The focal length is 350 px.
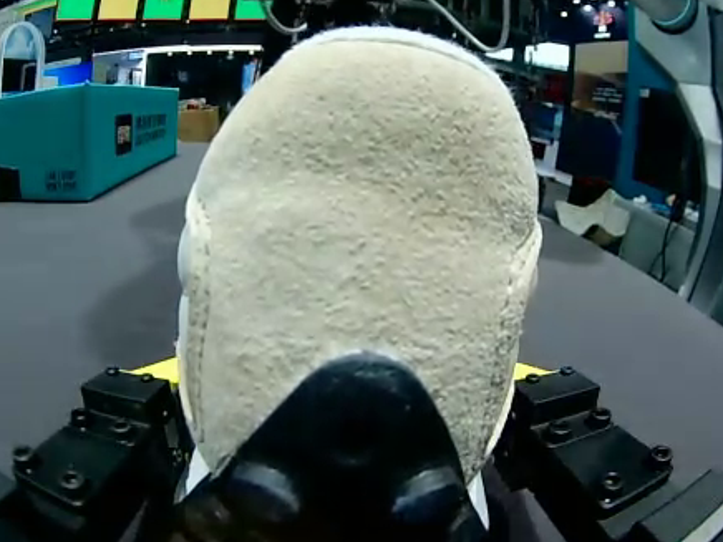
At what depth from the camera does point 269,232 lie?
5.3 centimetres

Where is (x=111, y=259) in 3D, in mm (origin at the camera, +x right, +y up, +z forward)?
(-185, 3, 214)

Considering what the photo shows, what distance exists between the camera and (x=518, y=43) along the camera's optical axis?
6.990 ft

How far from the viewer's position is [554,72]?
3.154 metres

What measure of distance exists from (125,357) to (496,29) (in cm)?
286.9

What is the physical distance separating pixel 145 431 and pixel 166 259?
0.656ft

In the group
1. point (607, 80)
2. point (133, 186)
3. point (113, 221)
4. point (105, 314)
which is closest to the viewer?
point (105, 314)

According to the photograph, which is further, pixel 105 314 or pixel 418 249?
pixel 105 314

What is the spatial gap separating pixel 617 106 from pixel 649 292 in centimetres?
360.3

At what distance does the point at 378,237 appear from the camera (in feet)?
0.176

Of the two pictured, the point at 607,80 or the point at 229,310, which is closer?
the point at 229,310

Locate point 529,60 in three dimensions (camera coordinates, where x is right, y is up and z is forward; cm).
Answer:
(144.4, 172.4, 231.6)

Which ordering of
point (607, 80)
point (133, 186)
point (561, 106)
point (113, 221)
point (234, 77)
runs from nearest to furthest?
point (113, 221) < point (133, 186) < point (607, 80) < point (561, 106) < point (234, 77)

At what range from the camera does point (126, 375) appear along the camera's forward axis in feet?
0.231

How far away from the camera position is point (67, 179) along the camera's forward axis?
29.4 cm

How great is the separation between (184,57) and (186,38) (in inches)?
12.85

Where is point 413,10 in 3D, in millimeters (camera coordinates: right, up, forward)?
(376, 1783, 1923)

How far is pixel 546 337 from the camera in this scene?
7.43 inches

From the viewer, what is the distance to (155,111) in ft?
1.540

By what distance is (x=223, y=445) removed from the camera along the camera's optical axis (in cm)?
5.3

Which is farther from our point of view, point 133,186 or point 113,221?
point 133,186

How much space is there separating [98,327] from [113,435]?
0.129 m

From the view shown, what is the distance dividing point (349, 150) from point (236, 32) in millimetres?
5019
